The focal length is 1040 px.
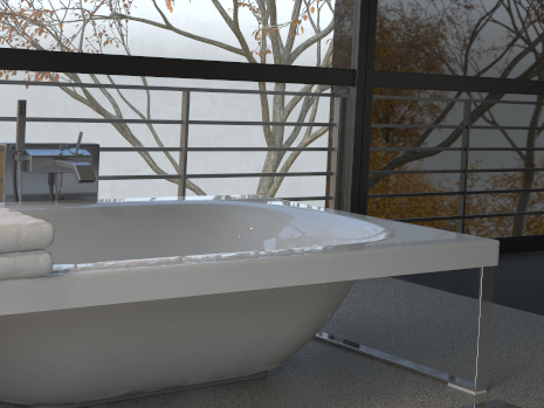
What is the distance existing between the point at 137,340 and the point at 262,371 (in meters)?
0.64

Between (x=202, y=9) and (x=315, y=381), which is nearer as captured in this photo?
(x=315, y=381)

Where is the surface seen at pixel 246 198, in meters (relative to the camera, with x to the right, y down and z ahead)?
(-0.11, -0.03, 4.31)

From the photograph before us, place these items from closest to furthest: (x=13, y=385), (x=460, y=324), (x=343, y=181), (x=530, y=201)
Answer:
(x=13, y=385) → (x=460, y=324) → (x=530, y=201) → (x=343, y=181)

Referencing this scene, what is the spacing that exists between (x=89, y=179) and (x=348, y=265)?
114 centimetres

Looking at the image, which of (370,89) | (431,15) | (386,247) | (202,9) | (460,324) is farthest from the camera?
(202,9)

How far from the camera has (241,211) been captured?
4.10 metres

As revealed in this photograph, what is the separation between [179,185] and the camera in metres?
8.30

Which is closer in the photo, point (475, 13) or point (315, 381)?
point (315, 381)

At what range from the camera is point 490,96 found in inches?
194

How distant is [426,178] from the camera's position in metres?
5.28

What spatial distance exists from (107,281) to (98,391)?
597 mm

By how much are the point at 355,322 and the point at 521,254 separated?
93 cm

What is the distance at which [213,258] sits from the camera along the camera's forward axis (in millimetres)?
2797

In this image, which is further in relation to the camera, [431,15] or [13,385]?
[431,15]

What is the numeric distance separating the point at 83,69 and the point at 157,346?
191 centimetres

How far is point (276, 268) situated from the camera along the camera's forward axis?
2.87 m

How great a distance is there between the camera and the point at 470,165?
5.05m

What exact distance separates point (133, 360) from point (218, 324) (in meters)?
0.28

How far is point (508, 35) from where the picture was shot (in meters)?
4.84

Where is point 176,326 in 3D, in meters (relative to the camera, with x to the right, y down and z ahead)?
(-0.28, 0.35, 3.00)

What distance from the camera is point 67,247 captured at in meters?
3.70

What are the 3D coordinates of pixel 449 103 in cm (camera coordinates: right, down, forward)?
(87, -50, 514)
